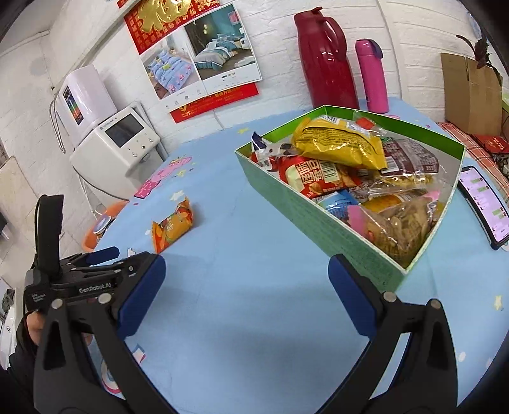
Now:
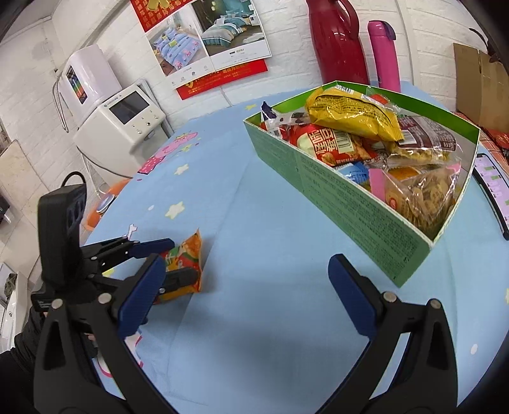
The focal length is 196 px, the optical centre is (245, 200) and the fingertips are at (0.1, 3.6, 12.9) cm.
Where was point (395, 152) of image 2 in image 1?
[378, 180]
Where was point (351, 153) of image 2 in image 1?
[337, 182]
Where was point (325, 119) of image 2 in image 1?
[311, 151]
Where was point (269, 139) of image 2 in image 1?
[259, 171]
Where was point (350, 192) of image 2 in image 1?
[331, 225]
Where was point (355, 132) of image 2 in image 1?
[340, 162]
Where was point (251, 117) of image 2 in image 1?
[242, 148]
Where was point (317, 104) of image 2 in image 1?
[303, 137]
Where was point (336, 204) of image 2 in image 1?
[320, 233]
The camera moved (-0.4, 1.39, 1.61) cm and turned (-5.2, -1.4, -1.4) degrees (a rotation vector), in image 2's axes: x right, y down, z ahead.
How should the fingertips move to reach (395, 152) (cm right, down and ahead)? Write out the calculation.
Match in image 1: (378, 180)
Lens distortion: too large to triangulate
Depth by eye ≈ 13.4 cm
Right of the camera ≈ 13.5 cm
Down from the camera ≈ -4.3 cm
From the fingertips = (right, down, depth) - fingertips = (13.5, -4.3, 13.4) - (0.1, 3.6, 12.9) = (13.4, -7.9, 0.5) cm
Would the fingertips close on that exact spot? no
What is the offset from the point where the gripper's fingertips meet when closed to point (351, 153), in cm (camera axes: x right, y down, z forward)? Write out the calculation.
Match in image 1: (337, 182)
Lens distortion: too large to triangulate
Depth by eye ≈ 18.6 cm
Right of the camera ≈ 11.4 cm
Down from the camera ≈ -5.1 cm
From the fingertips = (right, down, depth) - fingertips = (11.4, -5.1, 18.6) - (0.1, 3.6, 12.9) = (11.3, -8.7, 5.7) cm
Would the fingertips close on that exact spot? no
